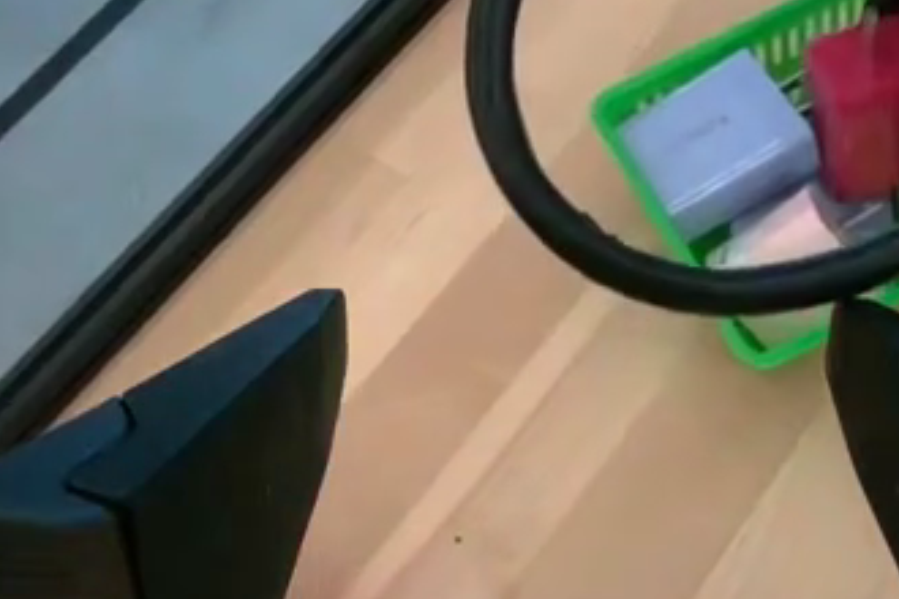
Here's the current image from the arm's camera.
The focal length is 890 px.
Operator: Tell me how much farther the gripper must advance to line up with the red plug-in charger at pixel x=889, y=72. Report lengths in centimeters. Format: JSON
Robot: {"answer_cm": 15.9}
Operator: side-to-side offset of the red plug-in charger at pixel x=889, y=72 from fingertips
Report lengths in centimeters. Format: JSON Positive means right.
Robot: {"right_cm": 10.4}
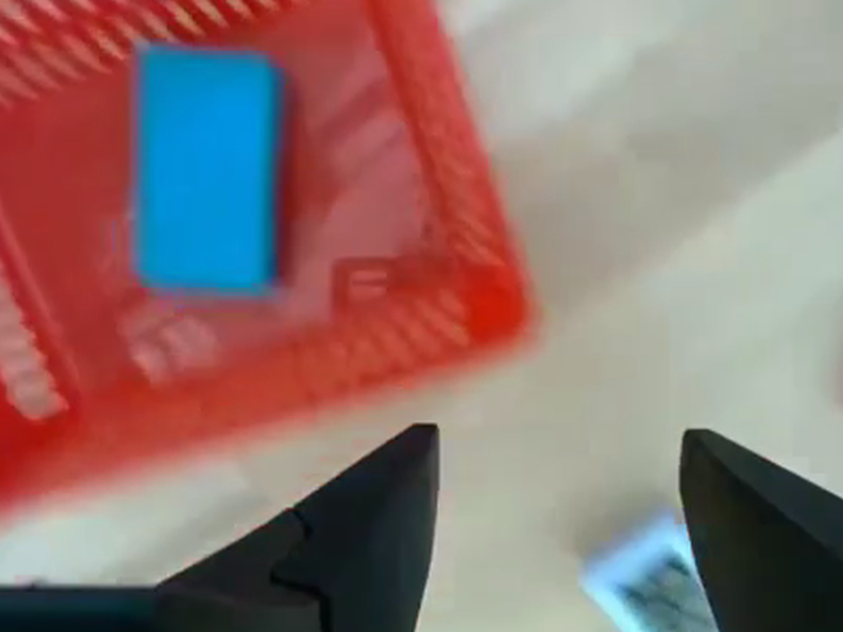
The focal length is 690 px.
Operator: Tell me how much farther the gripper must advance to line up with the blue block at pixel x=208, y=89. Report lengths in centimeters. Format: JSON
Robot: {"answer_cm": 9.0}
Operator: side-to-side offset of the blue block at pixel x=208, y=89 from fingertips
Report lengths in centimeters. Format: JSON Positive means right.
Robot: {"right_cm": -8.4}
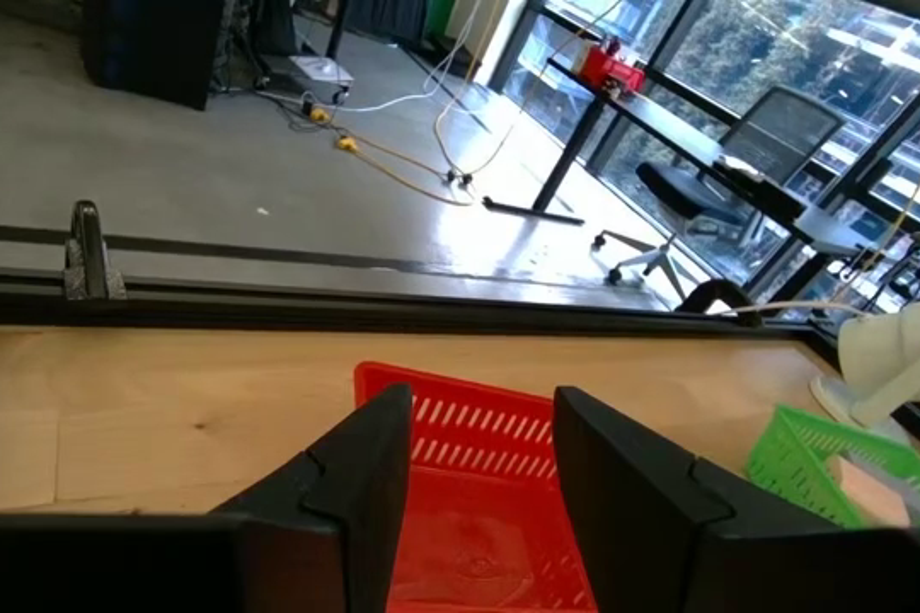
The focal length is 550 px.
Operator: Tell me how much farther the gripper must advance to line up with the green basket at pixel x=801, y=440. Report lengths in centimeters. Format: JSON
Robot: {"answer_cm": 22.8}
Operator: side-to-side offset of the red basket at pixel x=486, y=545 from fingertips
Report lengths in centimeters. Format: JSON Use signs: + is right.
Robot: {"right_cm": 1.8}
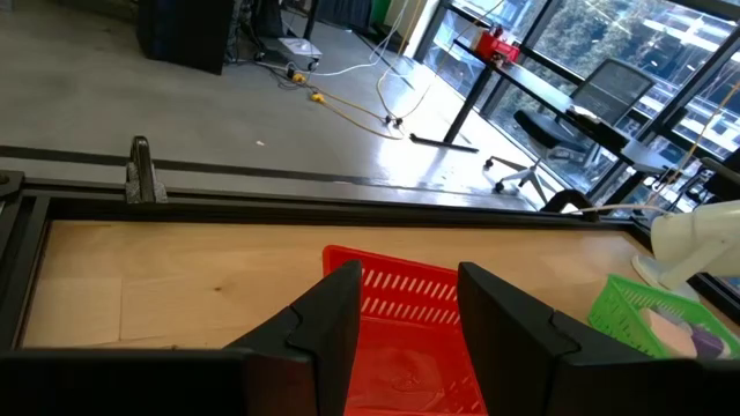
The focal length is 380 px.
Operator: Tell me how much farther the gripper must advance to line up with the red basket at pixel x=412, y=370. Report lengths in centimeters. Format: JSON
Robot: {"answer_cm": 12.2}
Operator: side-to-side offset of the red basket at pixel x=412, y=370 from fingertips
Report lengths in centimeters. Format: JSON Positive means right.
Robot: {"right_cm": 1.8}
